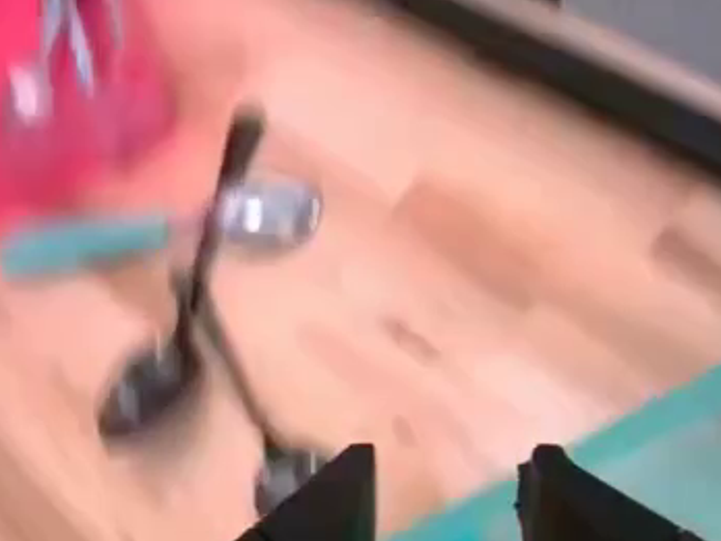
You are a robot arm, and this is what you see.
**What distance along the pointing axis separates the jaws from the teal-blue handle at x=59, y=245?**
28.6 cm

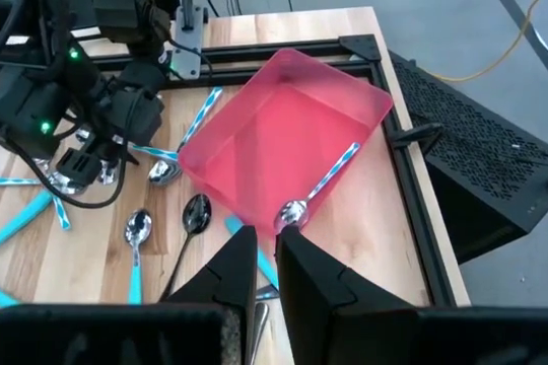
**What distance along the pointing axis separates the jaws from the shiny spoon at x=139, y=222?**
30.4 cm

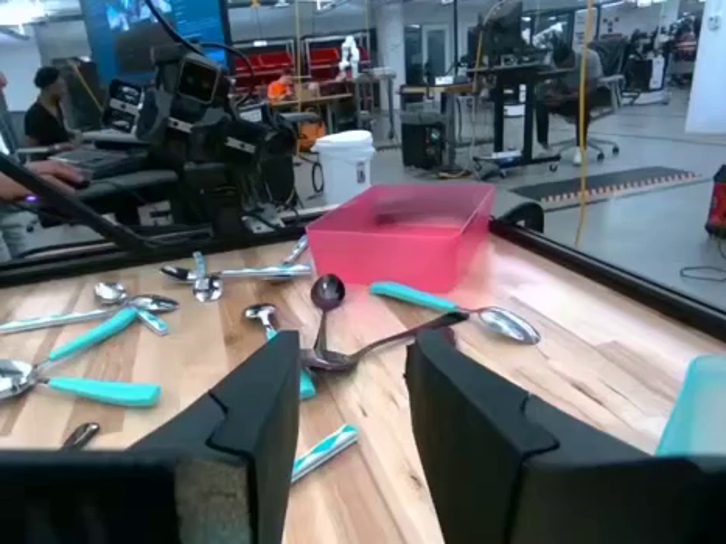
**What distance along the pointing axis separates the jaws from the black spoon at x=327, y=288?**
41.1 cm

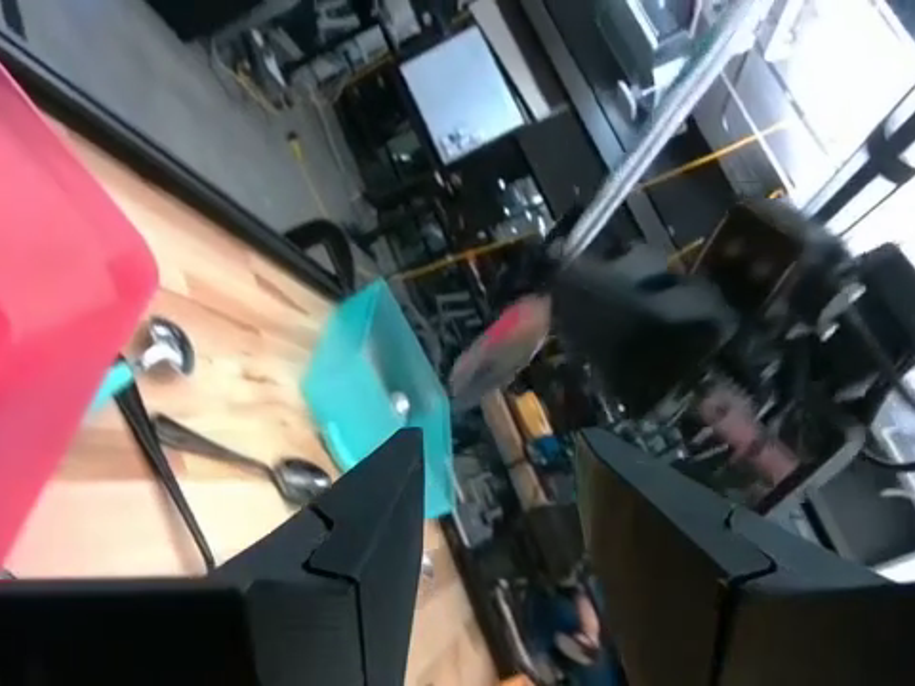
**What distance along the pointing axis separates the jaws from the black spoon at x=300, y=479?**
28.5 cm

